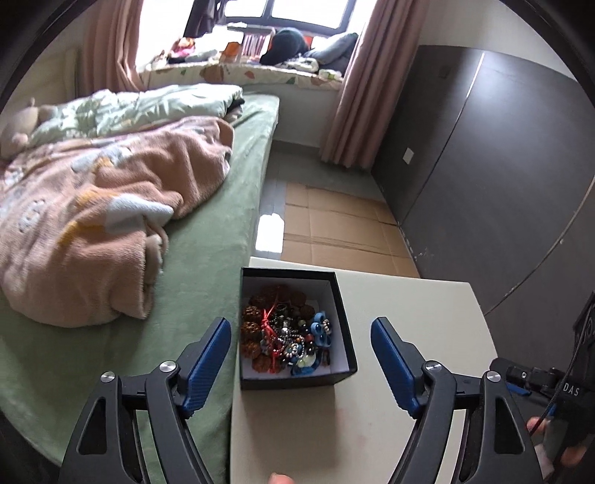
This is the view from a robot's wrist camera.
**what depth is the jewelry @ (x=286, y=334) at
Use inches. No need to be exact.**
9 inches

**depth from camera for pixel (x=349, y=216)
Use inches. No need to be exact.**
48 inches

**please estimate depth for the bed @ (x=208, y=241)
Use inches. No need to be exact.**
13 inches

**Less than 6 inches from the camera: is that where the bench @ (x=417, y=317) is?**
No

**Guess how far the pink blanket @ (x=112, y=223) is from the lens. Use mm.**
202 millimeters

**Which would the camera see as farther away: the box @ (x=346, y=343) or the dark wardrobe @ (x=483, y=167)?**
The dark wardrobe

